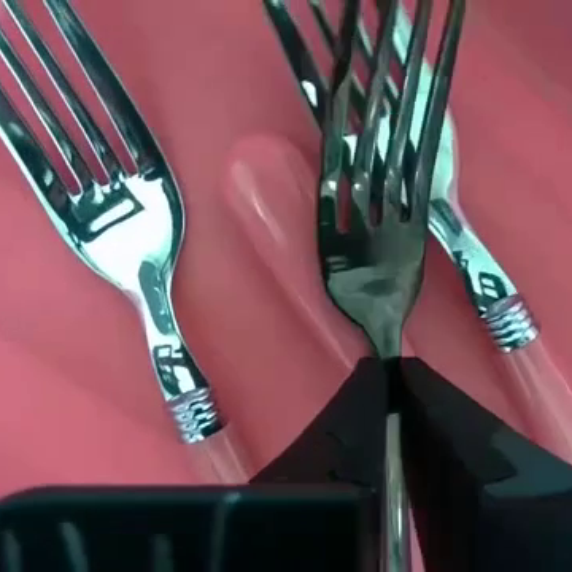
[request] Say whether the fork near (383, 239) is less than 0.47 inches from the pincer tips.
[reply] No.
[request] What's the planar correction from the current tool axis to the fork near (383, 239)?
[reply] Left: 0.1 inches, up: 1.1 inches.
